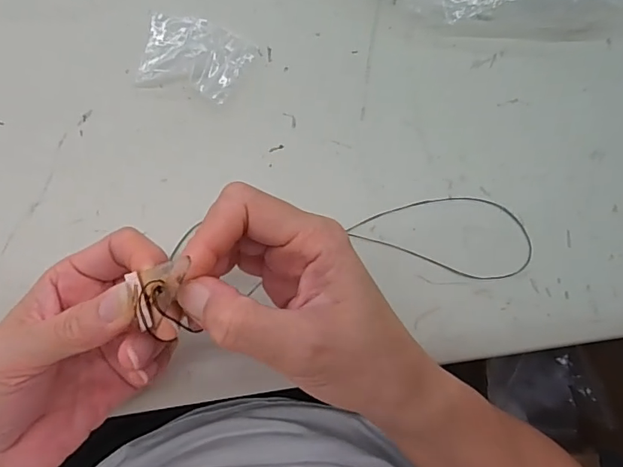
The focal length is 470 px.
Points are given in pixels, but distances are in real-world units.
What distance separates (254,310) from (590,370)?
3.163ft

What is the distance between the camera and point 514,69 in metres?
0.323

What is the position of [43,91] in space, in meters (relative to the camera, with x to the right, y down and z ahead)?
(-0.163, -0.088, 0.291)

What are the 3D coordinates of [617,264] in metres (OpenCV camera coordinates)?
(0.211, 0.021, 0.319)

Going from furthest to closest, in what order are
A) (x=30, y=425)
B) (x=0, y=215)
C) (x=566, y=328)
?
1. (x=566, y=328)
2. (x=0, y=215)
3. (x=30, y=425)

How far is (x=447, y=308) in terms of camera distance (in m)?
0.305

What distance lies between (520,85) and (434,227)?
0.392 feet

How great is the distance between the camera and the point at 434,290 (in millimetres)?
305

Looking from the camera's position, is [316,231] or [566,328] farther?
[566,328]

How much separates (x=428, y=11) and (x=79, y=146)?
24.1cm

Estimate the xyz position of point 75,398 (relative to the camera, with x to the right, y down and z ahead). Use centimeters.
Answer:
(-11.7, 8.1, 23.9)

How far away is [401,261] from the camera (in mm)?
305

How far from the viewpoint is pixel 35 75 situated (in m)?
0.291

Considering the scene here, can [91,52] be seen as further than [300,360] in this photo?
Yes

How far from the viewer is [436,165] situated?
0.311 m

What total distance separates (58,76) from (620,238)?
1.256 feet

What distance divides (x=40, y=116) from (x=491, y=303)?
1.005 ft

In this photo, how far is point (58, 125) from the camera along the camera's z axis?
0.289 meters

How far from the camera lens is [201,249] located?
18.9 centimetres

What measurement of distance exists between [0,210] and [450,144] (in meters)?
0.281

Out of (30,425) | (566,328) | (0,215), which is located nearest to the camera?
(30,425)

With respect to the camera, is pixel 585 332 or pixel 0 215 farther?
pixel 585 332

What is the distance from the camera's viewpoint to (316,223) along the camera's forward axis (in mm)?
201
